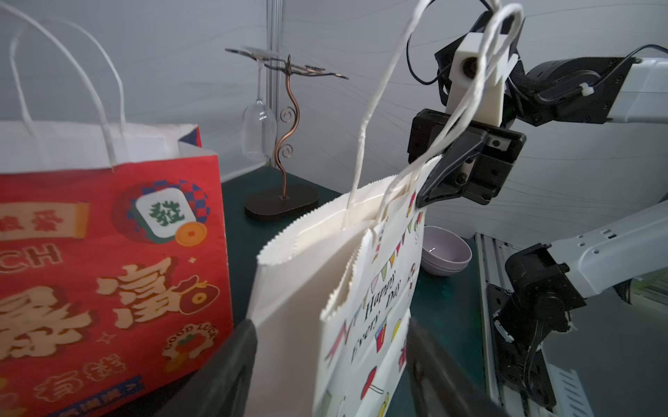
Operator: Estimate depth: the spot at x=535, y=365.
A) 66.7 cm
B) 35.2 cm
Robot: B
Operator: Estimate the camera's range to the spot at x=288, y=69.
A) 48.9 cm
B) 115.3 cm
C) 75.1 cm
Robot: A
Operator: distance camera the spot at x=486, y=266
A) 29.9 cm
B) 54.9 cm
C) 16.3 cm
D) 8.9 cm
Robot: B
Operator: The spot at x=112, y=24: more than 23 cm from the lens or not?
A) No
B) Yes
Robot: B
